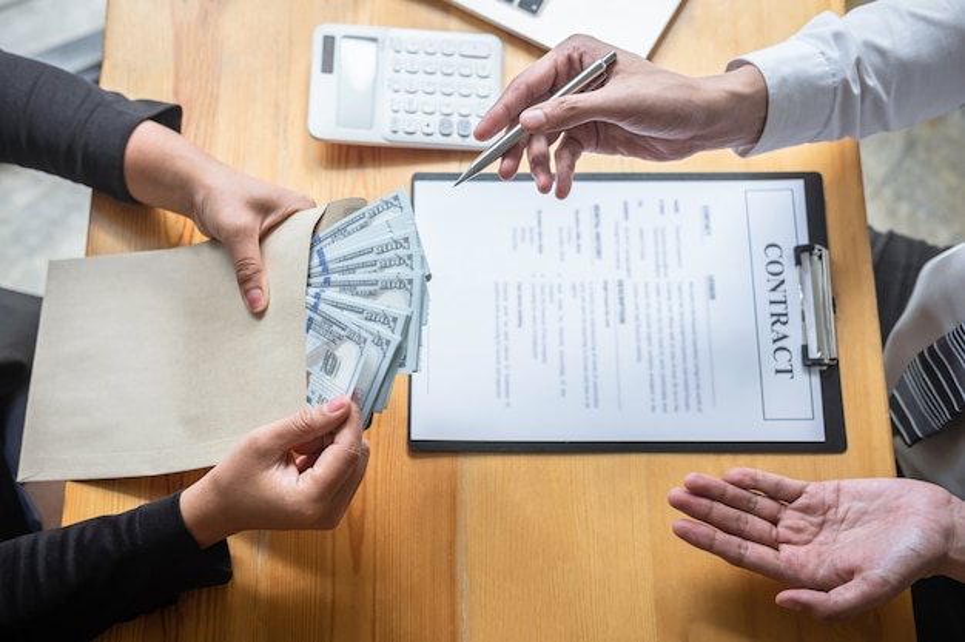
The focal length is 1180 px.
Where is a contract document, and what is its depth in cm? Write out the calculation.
Location: (628, 316)
Endpoints: (430, 316), (831, 316)
Size in pixels = 831 - 430 = 401 px
True size ~ 28.9 cm
Distance = focal length * true size / size in pixels = 1180 * 28.9 / 401 = 85.0 cm
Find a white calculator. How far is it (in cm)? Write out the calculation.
Location: (401, 85)
Endpoints: (310, 85), (501, 85)
Size in pixels = 501 - 310 = 191 px
True size ~ 14.5 cm
Distance = focal length * true size / size in pixels = 1180 * 14.5 / 191 = 89.6 cm
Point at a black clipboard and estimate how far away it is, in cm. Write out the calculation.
Location: (800, 280)
Endpoints: (427, 327), (831, 311)
Size in pixels = sqrt((831 - 427)**2 + (327 - 311)**2) = 404 px
True size ~ 28.9 cm
Distance = focal length * true size / size in pixels = 1180 * 28.9 / 404 = 84.4 cm
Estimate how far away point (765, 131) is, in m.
0.85
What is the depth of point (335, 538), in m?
0.81
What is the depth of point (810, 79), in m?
0.84
